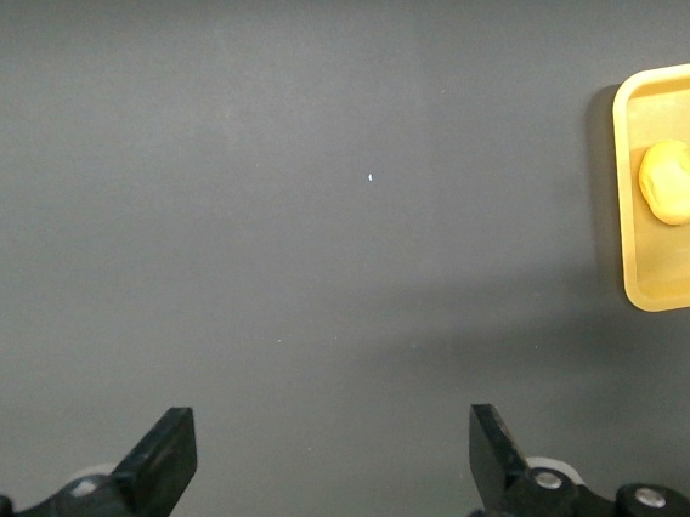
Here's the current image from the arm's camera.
is the camera less than 10 inches away from the spot at pixel (569,214)
Return a boolean.
Answer:
False
Give me the range from the camera to the spot at pixel (522,115). Tell me briefly.
Answer:
It's roughly 20.2 inches from the lens.
Say the depth of the spot at pixel (351,301). Tell me briefly.
Answer:
Roughly 21.7 inches from the viewpoint.
How far does the camera sit from the spot at pixel (451,357)? Tell me briefly.
Answer:
I'd estimate 22.0 inches.
Work out how far the spot at pixel (142,363) is from the camera's viewpoint. Tell me briefly.
Answer:
Estimated at 22.5 inches.
